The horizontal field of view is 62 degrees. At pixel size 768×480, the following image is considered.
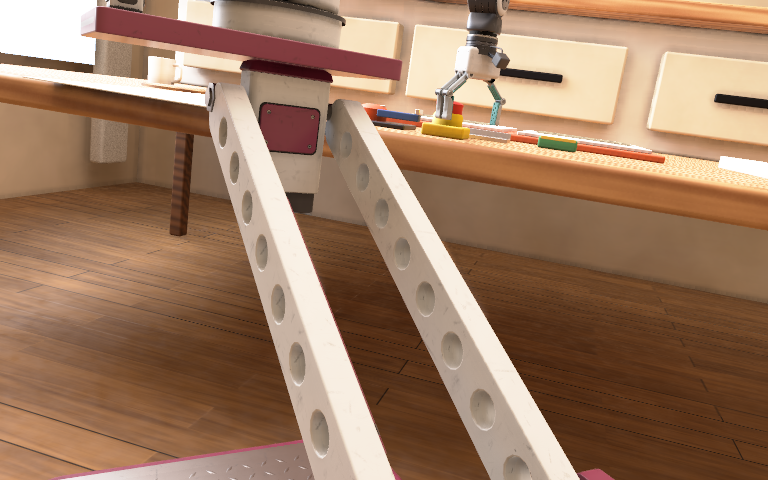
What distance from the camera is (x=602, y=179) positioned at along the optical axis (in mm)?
1153

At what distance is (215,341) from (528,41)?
5.869 ft

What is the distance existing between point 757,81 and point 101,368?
8.463ft

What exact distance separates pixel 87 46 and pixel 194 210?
1.15m

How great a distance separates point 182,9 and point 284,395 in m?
2.32

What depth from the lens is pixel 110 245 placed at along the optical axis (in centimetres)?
298.0

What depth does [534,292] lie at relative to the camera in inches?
125.98

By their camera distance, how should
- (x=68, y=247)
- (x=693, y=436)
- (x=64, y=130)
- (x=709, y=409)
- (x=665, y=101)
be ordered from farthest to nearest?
(x=64, y=130) → (x=68, y=247) → (x=665, y=101) → (x=709, y=409) → (x=693, y=436)

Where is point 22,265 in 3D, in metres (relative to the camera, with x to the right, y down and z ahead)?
(-1.434, 0.101, 2.532)

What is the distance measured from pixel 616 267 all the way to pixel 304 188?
134.72 inches

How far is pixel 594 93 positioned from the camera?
8.855 ft

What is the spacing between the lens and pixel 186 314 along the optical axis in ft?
7.41

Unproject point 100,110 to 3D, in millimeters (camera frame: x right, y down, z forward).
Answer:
(-632, -289, 1423)

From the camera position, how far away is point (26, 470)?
51.15 inches

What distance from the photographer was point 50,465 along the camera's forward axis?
1326 millimetres

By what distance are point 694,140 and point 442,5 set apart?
1249 millimetres

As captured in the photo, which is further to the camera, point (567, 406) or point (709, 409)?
point (709, 409)

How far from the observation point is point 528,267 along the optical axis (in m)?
3.73

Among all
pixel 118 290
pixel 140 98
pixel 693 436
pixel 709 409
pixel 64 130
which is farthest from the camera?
pixel 64 130

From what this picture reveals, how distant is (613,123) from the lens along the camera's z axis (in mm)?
2786

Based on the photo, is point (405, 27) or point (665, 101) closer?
point (665, 101)

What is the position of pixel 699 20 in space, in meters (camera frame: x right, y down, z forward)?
(1.236, -0.860, 2.500)

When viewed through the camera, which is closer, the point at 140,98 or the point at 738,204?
the point at 738,204
